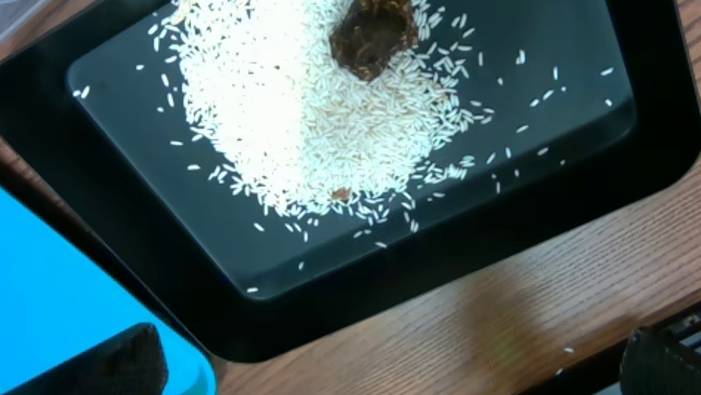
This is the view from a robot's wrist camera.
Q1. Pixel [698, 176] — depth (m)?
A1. 0.255 meters

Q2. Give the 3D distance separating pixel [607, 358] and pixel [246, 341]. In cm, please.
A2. 23.4 centimeters

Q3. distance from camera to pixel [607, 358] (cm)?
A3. 31.1 centimeters

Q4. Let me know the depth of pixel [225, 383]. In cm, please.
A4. 34.3 centimeters

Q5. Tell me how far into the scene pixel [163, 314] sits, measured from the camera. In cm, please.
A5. 30.7 centimeters

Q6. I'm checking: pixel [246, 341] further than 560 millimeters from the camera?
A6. No

